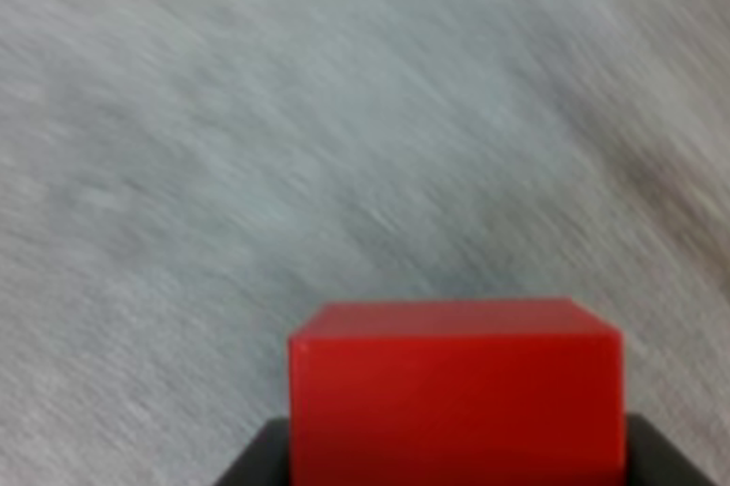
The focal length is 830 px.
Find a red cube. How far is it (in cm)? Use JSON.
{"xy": [459, 426], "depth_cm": 10.6}
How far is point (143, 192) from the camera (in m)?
0.229
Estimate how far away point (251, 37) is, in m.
0.227
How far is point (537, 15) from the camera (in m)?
0.224
